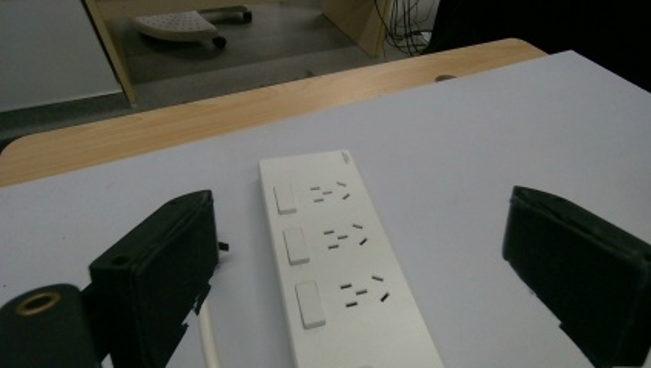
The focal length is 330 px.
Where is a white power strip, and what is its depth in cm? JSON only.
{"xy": [338, 259], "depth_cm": 23.7}
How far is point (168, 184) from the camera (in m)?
0.299
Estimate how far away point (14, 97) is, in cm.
114.7
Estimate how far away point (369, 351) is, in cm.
19.9
